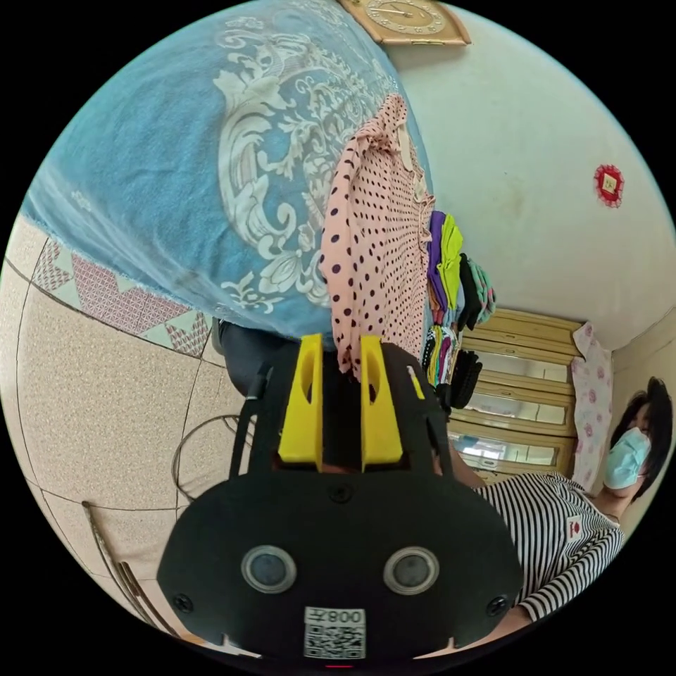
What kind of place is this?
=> It is an indoor room with a tiled floor and pale walls.
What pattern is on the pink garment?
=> Dark polka dots
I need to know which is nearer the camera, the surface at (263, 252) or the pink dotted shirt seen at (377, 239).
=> surface at (263, 252)
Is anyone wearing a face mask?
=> Yes, one person is.
